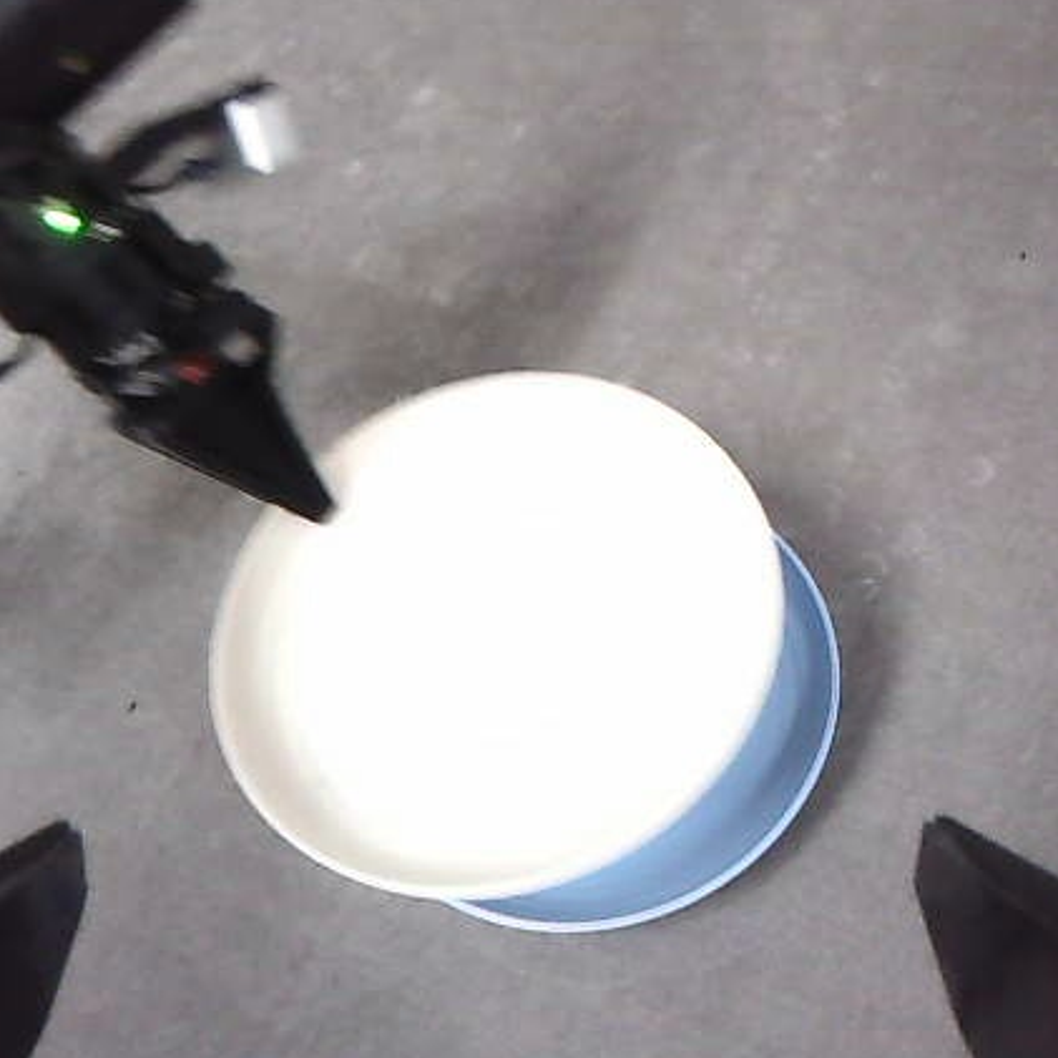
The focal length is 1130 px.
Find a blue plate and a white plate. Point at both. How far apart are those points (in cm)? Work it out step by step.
Blue plate: pixel (742, 828), depth ≈ 40.3 cm
White plate: pixel (506, 629), depth ≈ 39.1 cm
Offset in the image plane ≈ 11.0 cm
Depth offset = 40.3 − 39.1 = 1.2 cm
Straight-line distance = √(offset in the image plane² + depth offset²) = √(11.0² + 1.2²) = 11.1 cm
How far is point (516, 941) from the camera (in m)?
0.421
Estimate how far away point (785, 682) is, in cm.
42.0
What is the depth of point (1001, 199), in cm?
54.4
